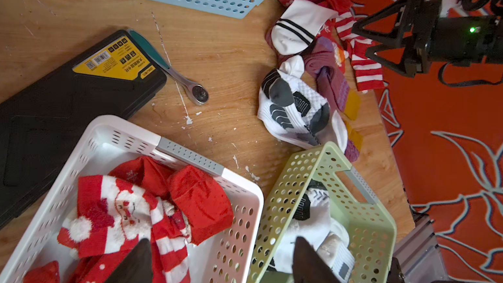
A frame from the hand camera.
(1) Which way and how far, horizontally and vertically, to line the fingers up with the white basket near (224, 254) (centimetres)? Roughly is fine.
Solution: 1 centimeter to the right and 18 centimeters down.
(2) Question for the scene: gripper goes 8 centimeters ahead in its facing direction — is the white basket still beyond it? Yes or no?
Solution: Yes.
